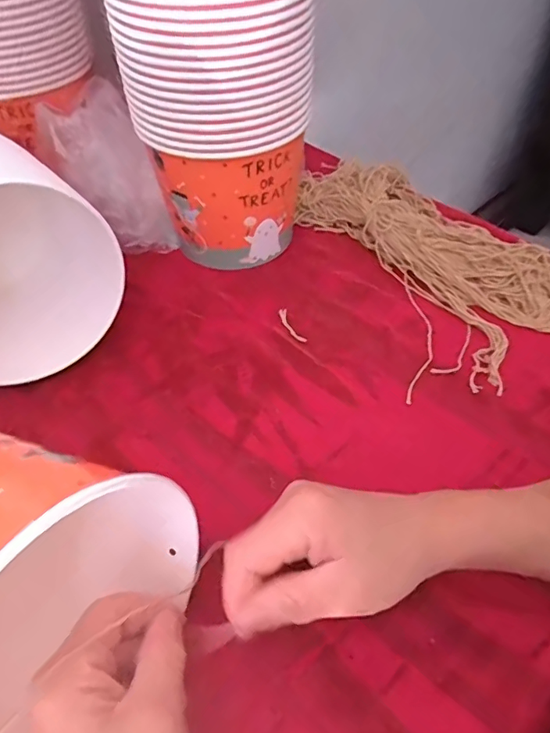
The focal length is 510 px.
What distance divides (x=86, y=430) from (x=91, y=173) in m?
0.265

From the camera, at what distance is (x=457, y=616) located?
0.309 meters

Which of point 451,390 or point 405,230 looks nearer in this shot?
point 451,390

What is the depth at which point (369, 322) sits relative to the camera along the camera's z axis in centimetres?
47.6

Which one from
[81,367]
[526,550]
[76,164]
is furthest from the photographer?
[76,164]

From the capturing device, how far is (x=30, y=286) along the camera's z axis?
1.637 ft

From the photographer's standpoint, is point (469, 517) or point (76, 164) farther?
point (76, 164)

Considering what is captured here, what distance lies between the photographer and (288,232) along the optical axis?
0.558 metres

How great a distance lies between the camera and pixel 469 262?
0.492 m

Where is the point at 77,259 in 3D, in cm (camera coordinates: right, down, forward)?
(-19.5, -10.6, 50.0)

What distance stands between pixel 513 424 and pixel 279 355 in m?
0.198

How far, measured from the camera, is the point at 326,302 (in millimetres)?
495

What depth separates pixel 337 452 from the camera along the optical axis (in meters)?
0.385

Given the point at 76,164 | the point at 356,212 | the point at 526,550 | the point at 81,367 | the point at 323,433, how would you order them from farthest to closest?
1. the point at 356,212
2. the point at 76,164
3. the point at 81,367
4. the point at 323,433
5. the point at 526,550

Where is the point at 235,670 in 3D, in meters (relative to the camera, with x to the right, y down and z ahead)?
(-0.022, 0.172, 0.286)

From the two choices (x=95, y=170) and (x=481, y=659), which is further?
(x=95, y=170)

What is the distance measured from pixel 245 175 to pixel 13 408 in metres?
0.277

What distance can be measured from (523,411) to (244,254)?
298mm

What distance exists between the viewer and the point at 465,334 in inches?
18.27

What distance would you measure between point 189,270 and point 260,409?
19.9cm

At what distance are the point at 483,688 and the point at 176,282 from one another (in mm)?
413

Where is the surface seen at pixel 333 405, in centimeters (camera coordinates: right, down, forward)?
(4.8, 3.2, 41.3)

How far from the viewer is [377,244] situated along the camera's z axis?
53.0 centimetres
